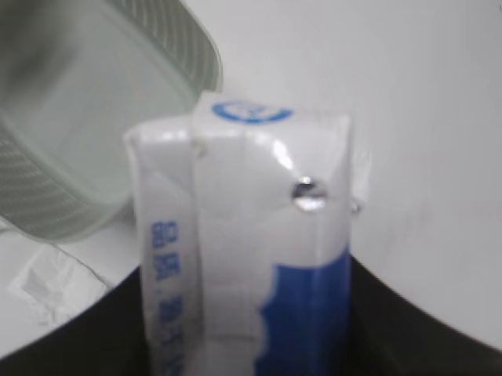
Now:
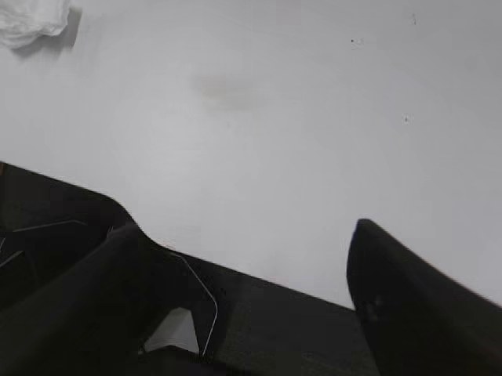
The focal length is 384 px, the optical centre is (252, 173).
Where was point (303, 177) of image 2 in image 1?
out of view
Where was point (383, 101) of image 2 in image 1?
out of view
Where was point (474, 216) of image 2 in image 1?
out of view
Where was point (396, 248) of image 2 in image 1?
on the gripper
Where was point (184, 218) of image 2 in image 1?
out of view
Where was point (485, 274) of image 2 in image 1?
out of view
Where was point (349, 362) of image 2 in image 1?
out of view
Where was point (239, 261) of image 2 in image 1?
out of view
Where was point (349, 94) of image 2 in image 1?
out of view
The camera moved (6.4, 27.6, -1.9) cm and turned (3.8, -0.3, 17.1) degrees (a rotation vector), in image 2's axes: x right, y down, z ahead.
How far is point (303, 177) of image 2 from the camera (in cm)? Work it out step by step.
Match in image 1: out of view, so can't triangulate
Estimated depth ~ 29.9 cm
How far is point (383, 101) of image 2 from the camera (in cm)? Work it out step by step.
Match in image 1: out of view, so can't triangulate
Estimated depth ~ 30.8 cm
